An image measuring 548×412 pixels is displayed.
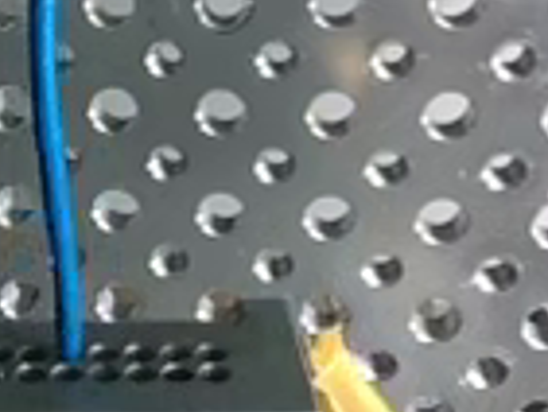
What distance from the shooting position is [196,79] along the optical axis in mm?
214

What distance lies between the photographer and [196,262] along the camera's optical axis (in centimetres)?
22.6

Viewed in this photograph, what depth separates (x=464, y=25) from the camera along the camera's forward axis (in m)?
0.209

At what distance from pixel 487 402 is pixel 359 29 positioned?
0.077 metres

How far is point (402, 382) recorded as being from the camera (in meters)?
0.234

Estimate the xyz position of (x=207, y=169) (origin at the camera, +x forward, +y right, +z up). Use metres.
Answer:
(0.220, -0.012, 0.007)

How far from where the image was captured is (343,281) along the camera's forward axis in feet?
0.744

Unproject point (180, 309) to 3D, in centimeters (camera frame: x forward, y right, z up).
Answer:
(23.0, -1.8, -2.0)

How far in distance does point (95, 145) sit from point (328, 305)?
0.180ft

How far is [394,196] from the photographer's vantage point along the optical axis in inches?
8.68

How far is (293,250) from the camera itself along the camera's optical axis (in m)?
0.225

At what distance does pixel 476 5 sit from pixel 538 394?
76 mm

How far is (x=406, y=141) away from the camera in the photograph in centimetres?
21.7

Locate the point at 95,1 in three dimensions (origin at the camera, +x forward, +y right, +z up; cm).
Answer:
(20.9, -3.2, 3.7)

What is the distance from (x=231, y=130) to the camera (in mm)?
217

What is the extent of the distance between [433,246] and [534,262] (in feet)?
0.059

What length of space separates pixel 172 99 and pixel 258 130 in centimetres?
1.7
